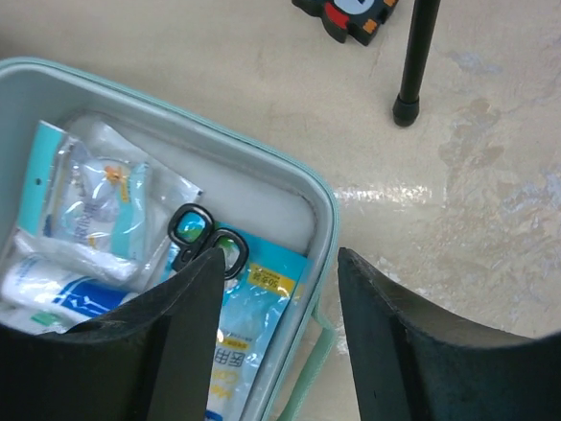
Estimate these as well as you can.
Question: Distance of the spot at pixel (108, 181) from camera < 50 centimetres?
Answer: yes

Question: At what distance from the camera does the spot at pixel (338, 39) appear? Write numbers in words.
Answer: twenty-eight centimetres

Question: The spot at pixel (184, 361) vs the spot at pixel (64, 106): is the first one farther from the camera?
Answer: no

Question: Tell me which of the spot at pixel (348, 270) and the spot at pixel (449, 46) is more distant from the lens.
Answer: the spot at pixel (449, 46)

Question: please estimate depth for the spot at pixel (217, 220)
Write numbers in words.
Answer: twenty-eight centimetres

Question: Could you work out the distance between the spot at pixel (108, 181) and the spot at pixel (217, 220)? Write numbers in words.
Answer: eight centimetres

